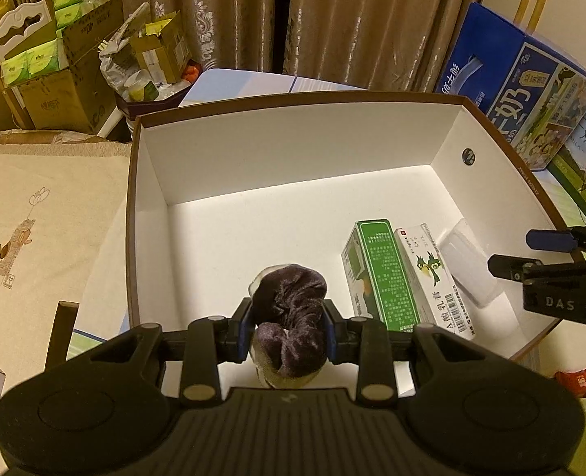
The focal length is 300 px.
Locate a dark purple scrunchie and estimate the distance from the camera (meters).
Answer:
[290, 311], 0.132 meters

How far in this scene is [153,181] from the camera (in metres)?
0.241

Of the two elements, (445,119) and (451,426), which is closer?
(451,426)

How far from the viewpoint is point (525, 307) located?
14.9 centimetres

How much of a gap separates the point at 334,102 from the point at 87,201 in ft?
2.166

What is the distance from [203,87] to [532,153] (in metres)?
0.539

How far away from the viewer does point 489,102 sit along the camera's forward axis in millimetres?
265

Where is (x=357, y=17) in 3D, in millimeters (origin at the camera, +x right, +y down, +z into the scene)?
(272, -922, 1011)

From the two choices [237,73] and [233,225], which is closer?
[233,225]

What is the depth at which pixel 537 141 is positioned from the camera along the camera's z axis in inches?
13.37

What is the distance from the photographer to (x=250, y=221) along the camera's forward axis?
11.84 inches

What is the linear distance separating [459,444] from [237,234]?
26.8 centimetres

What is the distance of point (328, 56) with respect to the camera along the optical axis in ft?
3.971

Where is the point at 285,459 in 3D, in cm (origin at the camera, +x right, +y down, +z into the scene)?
(-0.1, 3.9, 4.3)

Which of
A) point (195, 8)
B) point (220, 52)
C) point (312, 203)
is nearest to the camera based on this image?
point (312, 203)

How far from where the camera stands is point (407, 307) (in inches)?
8.22

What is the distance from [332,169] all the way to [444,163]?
6.00 inches

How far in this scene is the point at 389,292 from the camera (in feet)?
0.704
